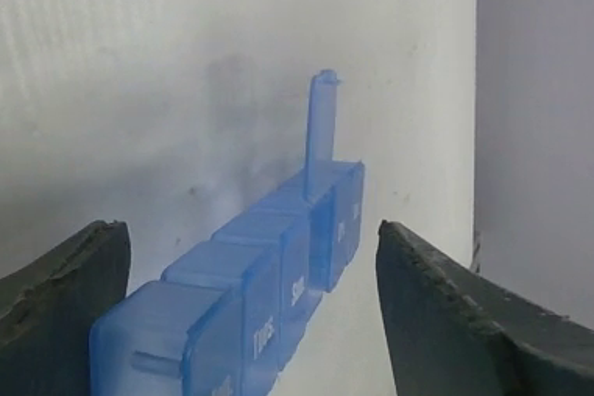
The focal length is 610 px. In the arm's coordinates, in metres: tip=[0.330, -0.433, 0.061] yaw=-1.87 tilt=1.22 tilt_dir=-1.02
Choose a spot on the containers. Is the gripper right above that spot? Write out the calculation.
Containers: pixel (250, 326)
Going straight down, the gripper lands at: (130, 219)
Offset right in the picture ≈ -0.009 m (as if seen from straight overhead; perspective puts the point's pixel right of the landing spot)
Offset up in the picture ≈ -0.019 m
Picture right, in the arm's axes = (cos(yaw), sin(yaw)) = (cos(-1.87), sin(-1.87)) = (-0.295, -0.956)
Picture up, in the arm's axes = (-sin(yaw), cos(yaw)) = (0.956, -0.295)
Move = offset right × picture right + offset up × picture up = -0.009 × (-0.295, -0.956) + (-0.019) × (0.956, -0.295) = (-0.016, 0.014) m
Target = tip + move = (0.330, -0.433) + (-0.016, 0.014) = (0.314, -0.419) m
Length of the move = √((-0.016)² + 0.014²) = 0.021 m
Lined up (within 0.02 m)? 0.021 ≥ 0.02, so no
